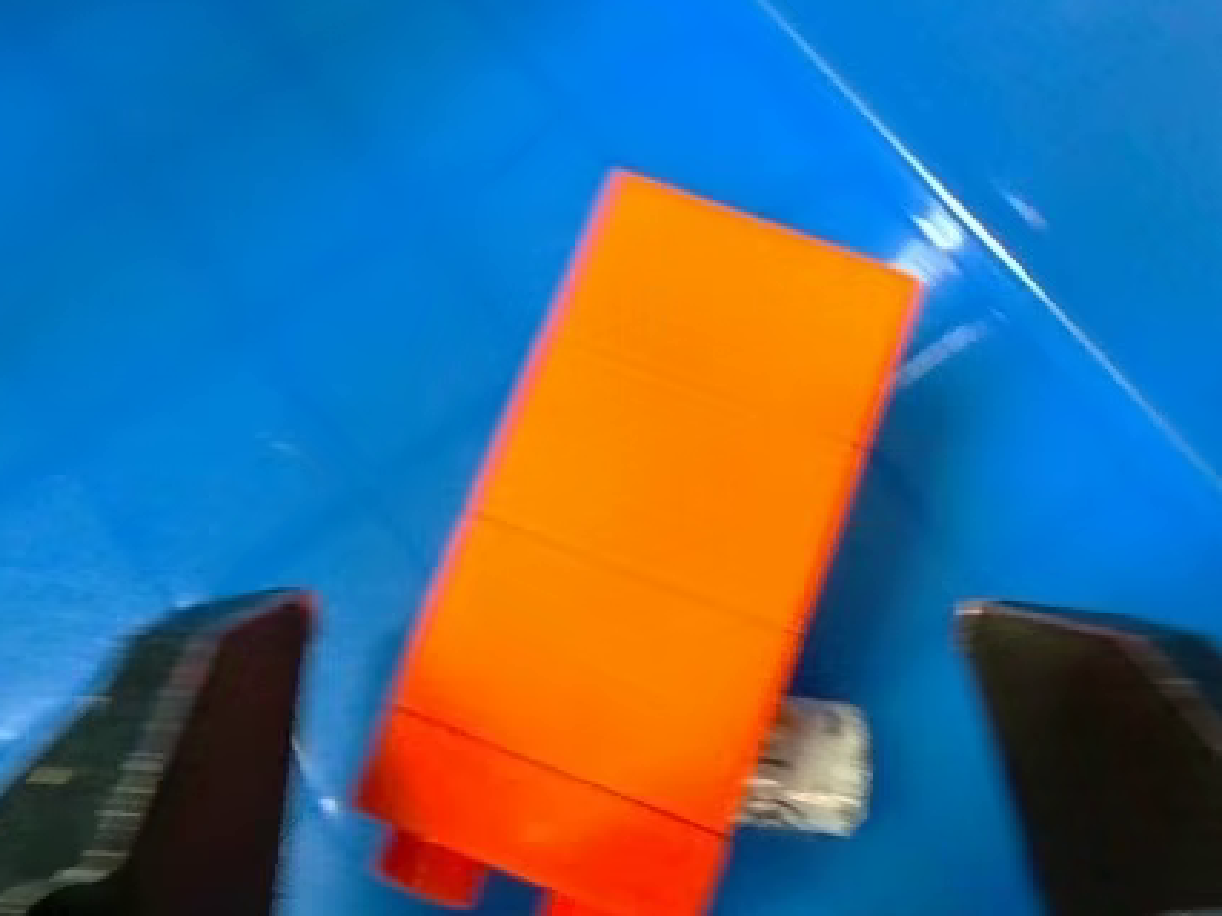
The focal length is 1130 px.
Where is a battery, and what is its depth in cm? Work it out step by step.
Pixel: (817, 765)
Endpoints: (802, 830), (817, 699)
Size in the image = sqrt((817 - 802)**2 + (830 - 699)**2) = 132 px
True size ~ 1.3 cm
Distance = focal length * true size / size in the image = 1130 * 1.3 / 132 = 11.1 cm
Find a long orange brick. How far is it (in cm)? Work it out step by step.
Pixel: (645, 571)
Endpoints: (520, 878), (756, 218)
Size in the image = sqrt((756 - 520)**2 + (878 - 218)**2) = 701 px
True size ~ 6.6 cm
Distance = focal length * true size / size in the image = 1130 * 6.6 / 701 = 10.6 cm
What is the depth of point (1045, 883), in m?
0.093
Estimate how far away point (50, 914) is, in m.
0.060
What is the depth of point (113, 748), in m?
0.069
